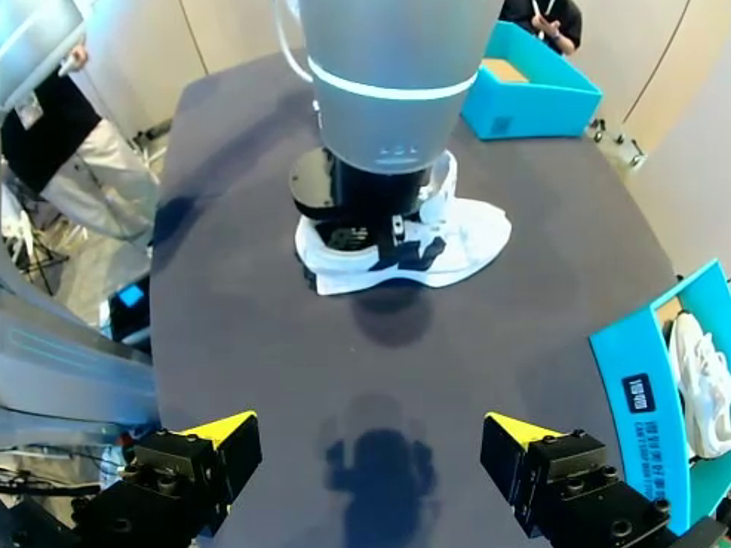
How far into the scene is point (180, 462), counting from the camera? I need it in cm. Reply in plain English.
It's 6.0 cm away.
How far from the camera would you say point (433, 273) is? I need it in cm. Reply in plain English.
That's 40.1 cm.
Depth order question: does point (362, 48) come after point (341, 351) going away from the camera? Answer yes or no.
no
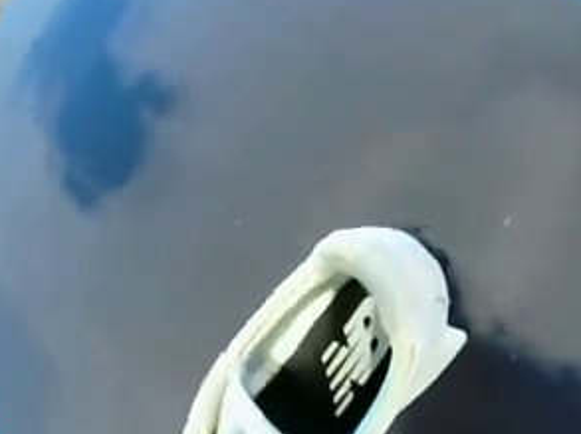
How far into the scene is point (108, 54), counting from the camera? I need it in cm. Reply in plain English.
It's 40.3 cm away.
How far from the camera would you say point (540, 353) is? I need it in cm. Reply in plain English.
That's 20.5 cm.
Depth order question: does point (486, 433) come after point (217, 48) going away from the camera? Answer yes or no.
no
